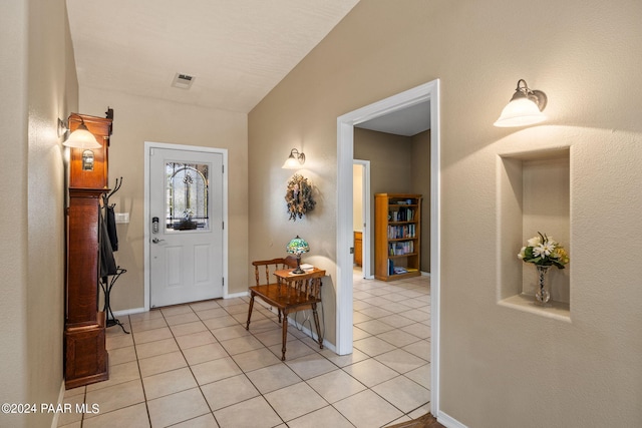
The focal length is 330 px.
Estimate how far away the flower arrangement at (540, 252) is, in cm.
168.0
